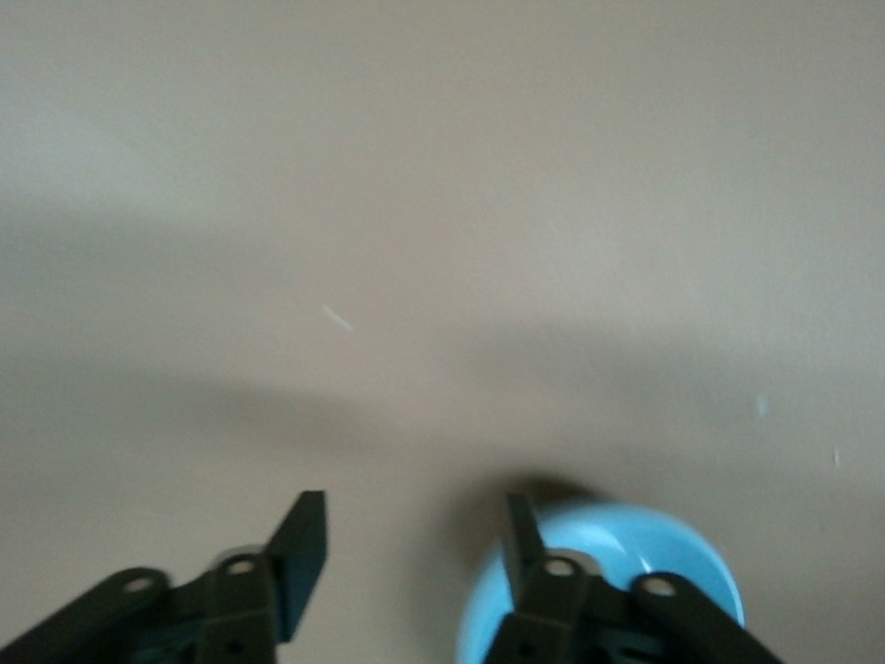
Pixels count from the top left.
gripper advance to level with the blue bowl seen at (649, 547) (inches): 4
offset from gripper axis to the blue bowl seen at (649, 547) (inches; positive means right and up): [4, -2]
